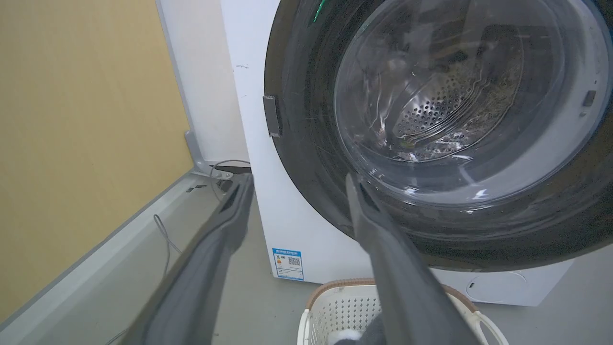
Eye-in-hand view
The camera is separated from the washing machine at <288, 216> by 49 cm.
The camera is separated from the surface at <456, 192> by 40 cm.
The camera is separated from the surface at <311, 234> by 50 cm.
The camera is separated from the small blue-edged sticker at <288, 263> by 56 cm.
